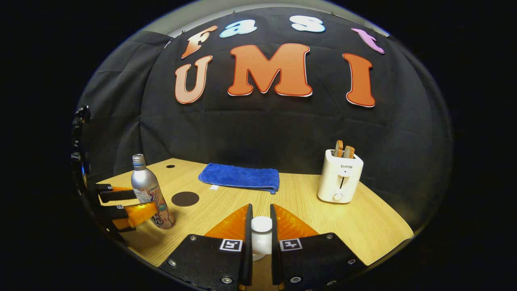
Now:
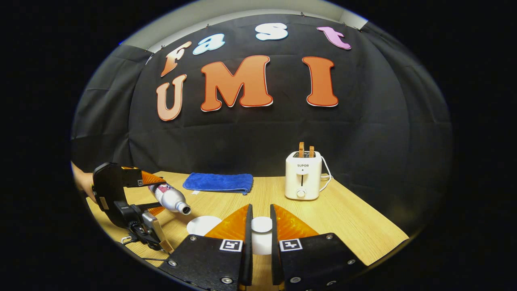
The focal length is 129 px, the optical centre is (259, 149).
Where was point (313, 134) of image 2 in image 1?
[348, 133]
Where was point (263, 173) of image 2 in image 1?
[290, 169]
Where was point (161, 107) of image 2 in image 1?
[180, 89]
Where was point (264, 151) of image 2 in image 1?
[295, 146]
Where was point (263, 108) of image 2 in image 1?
[300, 99]
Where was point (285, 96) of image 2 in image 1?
[325, 89]
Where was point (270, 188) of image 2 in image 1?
[299, 187]
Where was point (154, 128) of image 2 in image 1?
[170, 111]
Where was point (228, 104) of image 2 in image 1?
[261, 89]
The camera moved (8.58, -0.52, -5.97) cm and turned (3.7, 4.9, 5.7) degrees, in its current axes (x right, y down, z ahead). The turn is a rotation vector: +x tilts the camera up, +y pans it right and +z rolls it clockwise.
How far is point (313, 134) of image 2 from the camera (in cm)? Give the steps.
Match in image 1: (348, 133)
Lens distortion: too large to triangulate
Estimated depth ≈ 54.2 cm
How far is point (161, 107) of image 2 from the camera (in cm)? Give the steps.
Match in image 1: (180, 89)
Lens distortion: too large to triangulate
Estimated depth ≈ 62.8 cm
